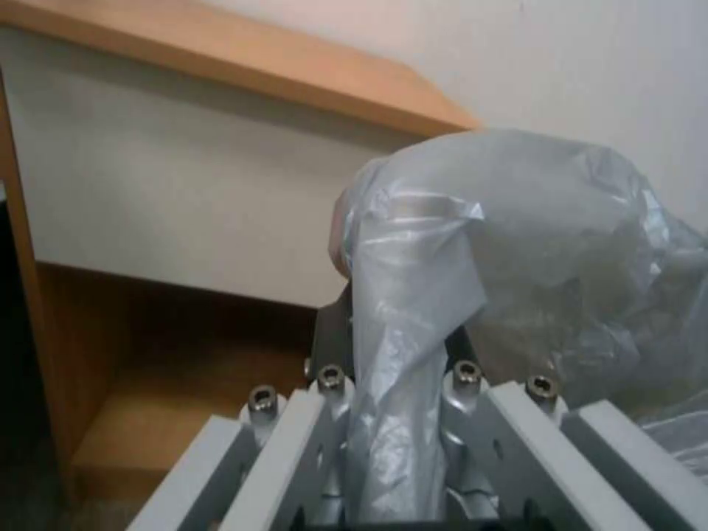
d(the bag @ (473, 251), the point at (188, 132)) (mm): 256
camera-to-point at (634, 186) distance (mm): 138
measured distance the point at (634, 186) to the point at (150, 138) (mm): 320
